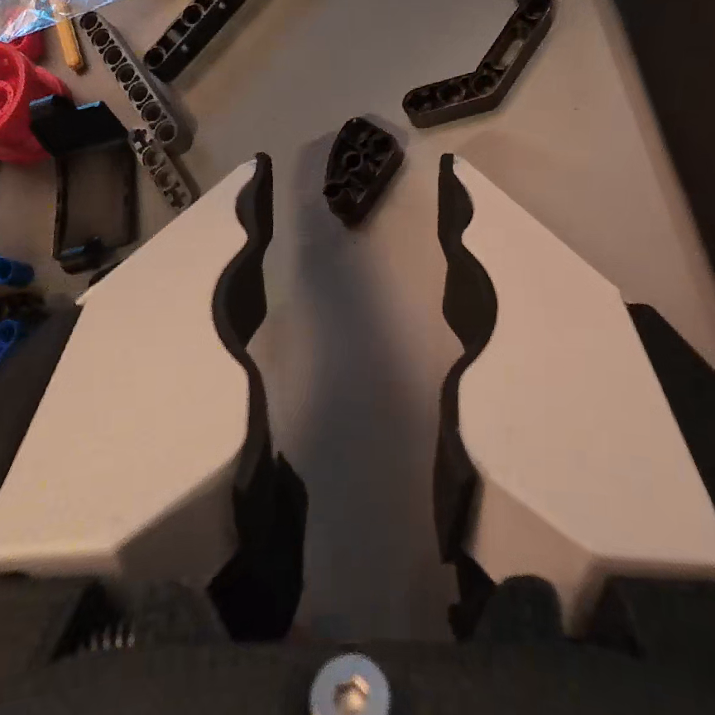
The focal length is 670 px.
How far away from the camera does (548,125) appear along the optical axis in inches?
5.91

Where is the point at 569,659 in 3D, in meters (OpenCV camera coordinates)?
(0.016, 0.022, 0.057)

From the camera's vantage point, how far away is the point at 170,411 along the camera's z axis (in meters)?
0.079

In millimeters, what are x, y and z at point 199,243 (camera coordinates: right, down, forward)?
(-25, -19, 103)

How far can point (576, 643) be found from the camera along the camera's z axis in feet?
0.243

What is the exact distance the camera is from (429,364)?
0.155 metres

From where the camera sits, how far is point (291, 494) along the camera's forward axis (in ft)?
0.523

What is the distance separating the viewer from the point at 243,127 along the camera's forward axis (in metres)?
0.173

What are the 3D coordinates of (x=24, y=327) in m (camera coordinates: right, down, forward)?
(-0.089, -0.010, 0.179)

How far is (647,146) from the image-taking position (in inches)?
5.66

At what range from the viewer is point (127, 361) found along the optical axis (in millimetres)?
85

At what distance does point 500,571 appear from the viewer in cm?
7.7
